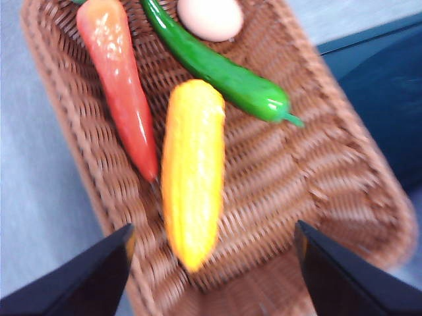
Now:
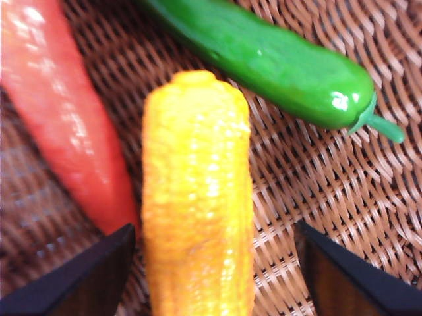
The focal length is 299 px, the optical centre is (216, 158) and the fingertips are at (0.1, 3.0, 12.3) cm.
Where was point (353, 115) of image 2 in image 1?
[278, 112]
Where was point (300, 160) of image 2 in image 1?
[253, 144]
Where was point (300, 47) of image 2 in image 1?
[251, 76]
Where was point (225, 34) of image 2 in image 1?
[213, 67]
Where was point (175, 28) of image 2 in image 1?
[187, 63]
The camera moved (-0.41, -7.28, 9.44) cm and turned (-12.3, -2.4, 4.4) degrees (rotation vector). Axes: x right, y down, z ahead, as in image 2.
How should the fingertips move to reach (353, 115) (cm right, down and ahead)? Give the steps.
In image 1: (278, 112)
Lens distortion: small
Corrected for the turn = (278, 112) rotated by (12.3, 2.4, -4.4) degrees = (289, 37)
Parallax in y = 37 - 115 = -78 px
Pixels from centre = 37 - 158 = -121 px
Depth = (focal length · move down - pixels from centre · move ahead) / parallax = (299 · (-7.28) - (-121) · 9.44) / (-78) = (-2176.72 - (-1142.24)) / (-78) = -1034.48 / (-78) = 13.3 cm
Right of the camera = (x - centre x) · depth / focal length = (353 - 216) · 13.3 / 299 = 6.1 cm
Down from the camera = (y - centre y) · depth / focal length = (115 - 158) · 13.3 / 299 = -1.9 cm
From the fingertips = (right, down, depth) - fingertips = (6.1, -1.9, 13.3) - (0.1, 3.0, 12.3) = (6.0, -4.9, 1.0) cm
Would the fingertips close on that exact spot? no
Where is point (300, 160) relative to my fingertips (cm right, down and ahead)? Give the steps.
In image 1: (253, 144)
Lens distortion: small
Corrected for the turn = (253, 144) rotated by (12.3, 2.4, -4.4) degrees = (264, 74)
Parallax in y = 74 - 160 = -86 px
Pixels from centre = 74 - 158 = -84 px
Depth = (focal length · move down - pixels from centre · move ahead) / parallax = (299 · (-7.28) - (-84) · 9.44) / (-86) = (-2176.72 - (-792.96)) / (-86) = -1383.76 / (-86) = 16.1 cm
Right of the camera = (x - centre x) · depth / focal length = (300 - 216) · 16.1 / 299 = 4.5 cm
Down from the camera = (y - centre y) · depth / focal length = (160 - 158) · 16.1 / 299 = 0.1 cm
From the fingertips = (right, down, depth) - fingertips = (4.5, 0.1, 16.1) - (0.1, 3.0, 12.3) = (4.4, -2.9, 3.8) cm
Would the fingertips close on that exact spot? no
